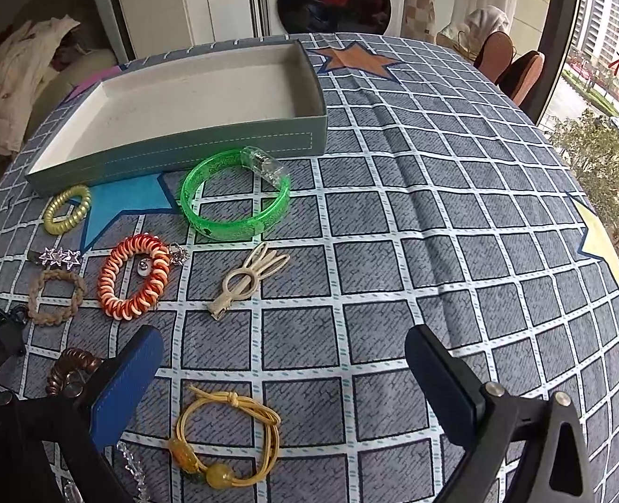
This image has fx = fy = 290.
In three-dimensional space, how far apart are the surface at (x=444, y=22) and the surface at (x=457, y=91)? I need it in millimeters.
1227 millimetres
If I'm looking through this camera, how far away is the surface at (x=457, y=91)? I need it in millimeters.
309 millimetres
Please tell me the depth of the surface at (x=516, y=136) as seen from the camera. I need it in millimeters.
261 millimetres
